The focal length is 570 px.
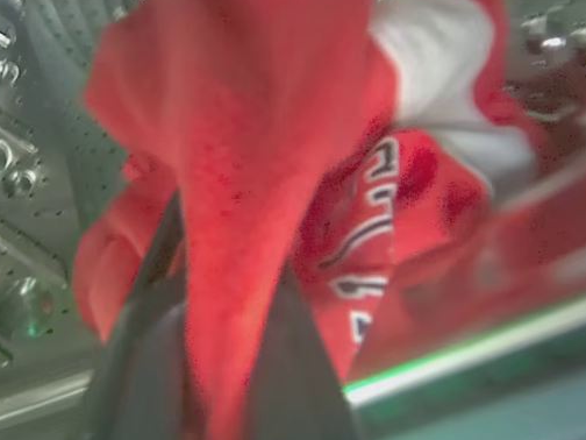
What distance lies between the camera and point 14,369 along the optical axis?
0.17 m

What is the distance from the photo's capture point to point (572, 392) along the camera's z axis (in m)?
0.12

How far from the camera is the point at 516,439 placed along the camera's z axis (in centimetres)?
12.0

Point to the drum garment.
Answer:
(243, 100)

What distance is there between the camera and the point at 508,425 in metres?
0.12
